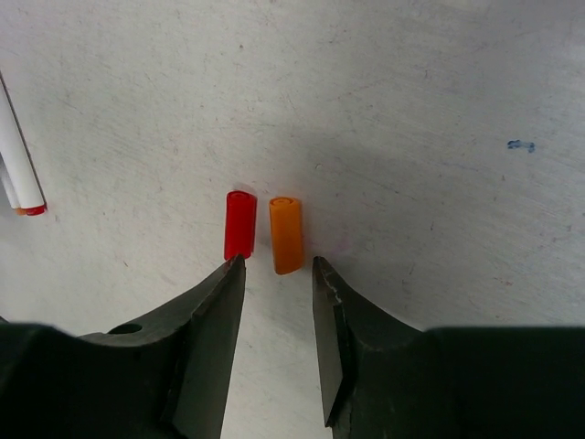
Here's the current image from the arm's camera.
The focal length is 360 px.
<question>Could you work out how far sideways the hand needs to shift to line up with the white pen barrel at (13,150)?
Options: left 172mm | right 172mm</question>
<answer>left 172mm</answer>
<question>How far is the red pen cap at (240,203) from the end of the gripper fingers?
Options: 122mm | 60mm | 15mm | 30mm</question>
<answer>30mm</answer>
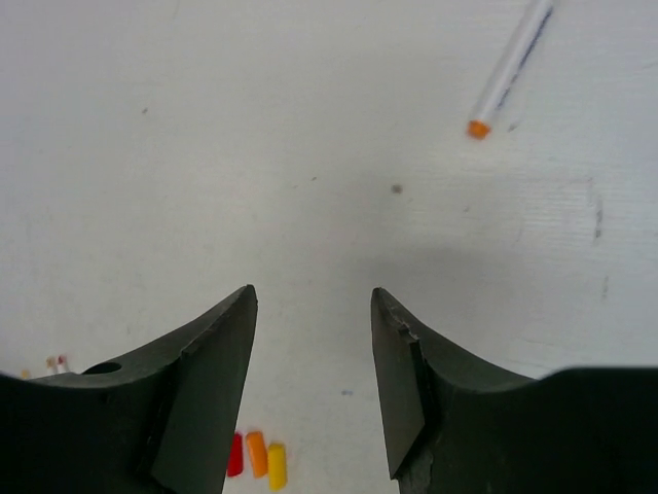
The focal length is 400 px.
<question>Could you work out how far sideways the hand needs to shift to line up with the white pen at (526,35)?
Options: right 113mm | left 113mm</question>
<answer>right 113mm</answer>
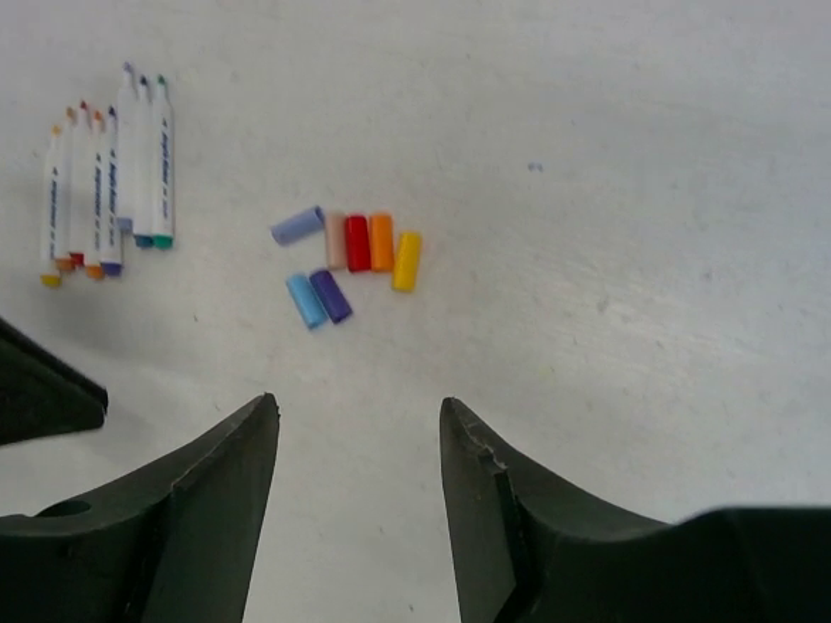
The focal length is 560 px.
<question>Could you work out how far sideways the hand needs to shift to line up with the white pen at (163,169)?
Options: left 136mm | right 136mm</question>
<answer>left 136mm</answer>
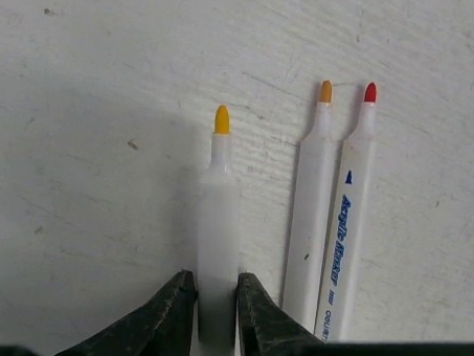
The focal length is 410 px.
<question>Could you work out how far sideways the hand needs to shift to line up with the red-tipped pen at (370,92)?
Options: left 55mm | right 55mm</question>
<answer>right 55mm</answer>
